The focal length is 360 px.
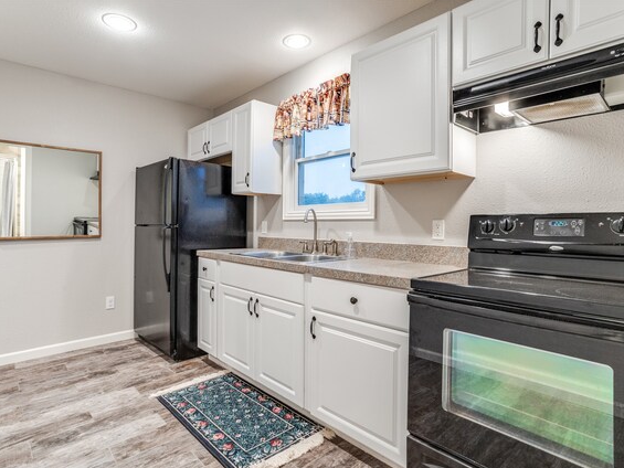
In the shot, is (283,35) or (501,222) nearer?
(501,222)

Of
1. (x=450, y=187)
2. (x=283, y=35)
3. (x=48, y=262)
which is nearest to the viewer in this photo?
(x=450, y=187)

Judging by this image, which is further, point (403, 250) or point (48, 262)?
point (48, 262)

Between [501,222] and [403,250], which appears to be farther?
[403,250]

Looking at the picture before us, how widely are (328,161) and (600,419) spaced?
2.18 metres

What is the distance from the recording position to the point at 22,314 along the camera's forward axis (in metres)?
2.89

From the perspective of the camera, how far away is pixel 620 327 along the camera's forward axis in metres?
0.97

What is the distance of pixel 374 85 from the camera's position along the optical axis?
1.97 metres

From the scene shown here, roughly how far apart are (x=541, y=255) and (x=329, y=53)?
2043mm

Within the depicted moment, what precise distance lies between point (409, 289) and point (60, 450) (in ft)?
6.20

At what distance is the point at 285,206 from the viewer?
3.05 meters

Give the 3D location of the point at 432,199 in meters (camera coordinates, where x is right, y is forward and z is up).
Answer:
(0.69, 2.09, 0.20)

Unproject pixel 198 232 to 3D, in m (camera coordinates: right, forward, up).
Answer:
(-0.96, 2.99, 0.01)

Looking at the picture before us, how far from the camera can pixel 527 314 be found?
3.67 feet

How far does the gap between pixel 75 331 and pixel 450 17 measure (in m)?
3.67

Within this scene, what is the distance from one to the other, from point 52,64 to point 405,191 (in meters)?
3.00

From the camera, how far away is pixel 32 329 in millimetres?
2938

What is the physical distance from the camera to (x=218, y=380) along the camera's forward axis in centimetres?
256

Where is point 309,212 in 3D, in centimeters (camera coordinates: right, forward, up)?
(-2, 278, 17)

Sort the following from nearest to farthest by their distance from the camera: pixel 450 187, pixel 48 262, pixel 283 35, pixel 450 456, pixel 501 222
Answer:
pixel 450 456 < pixel 501 222 < pixel 450 187 < pixel 283 35 < pixel 48 262

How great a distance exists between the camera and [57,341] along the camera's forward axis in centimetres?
307

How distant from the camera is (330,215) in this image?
8.68 ft

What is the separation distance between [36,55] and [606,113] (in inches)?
144
